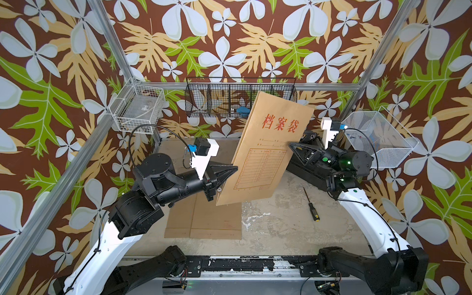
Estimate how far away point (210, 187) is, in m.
0.402
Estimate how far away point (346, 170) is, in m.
0.515
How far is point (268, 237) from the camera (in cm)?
84.0
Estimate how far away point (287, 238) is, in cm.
83.6
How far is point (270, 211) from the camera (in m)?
0.918
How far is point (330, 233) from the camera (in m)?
0.843
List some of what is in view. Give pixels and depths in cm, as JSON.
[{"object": "black yellow screwdriver", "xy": [314, 213], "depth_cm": 88.0}, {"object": "black yellow toolbox", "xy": [314, 173], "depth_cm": 92.1}]
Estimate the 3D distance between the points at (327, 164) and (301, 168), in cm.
39.1
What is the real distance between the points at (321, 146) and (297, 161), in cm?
8.4
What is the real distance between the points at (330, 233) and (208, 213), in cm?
59.1
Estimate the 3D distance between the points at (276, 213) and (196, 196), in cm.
42.6
